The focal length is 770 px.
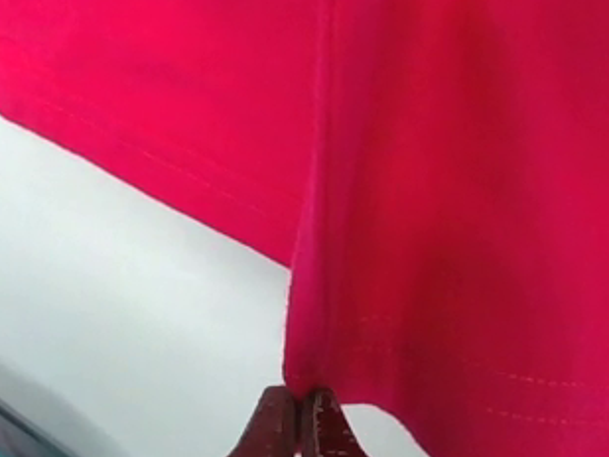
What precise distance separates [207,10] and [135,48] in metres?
0.030

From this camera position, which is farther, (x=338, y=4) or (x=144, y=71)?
(x=144, y=71)

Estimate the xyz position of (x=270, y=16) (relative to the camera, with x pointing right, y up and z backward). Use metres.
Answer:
(-0.008, 0.047, -0.179)

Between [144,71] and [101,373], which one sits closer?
[144,71]

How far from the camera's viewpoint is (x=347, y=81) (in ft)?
0.521

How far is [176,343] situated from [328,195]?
11.8 centimetres

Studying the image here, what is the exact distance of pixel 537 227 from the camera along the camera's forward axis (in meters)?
0.157

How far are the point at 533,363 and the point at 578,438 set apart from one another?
2.0 cm

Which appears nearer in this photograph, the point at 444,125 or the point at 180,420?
the point at 444,125

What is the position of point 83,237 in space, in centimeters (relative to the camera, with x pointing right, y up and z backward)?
(-7.7, -0.3, -26.9)

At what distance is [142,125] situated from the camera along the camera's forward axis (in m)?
0.220

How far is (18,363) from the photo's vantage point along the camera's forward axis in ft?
1.140

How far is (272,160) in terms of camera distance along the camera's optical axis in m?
0.195

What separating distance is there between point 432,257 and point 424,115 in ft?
0.103

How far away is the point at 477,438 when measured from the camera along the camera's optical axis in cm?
17.8

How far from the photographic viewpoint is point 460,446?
18.1cm

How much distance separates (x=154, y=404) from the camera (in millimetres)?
288

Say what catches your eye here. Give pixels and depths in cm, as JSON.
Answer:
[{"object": "hem", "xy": [306, 365], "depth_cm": 16.4}]
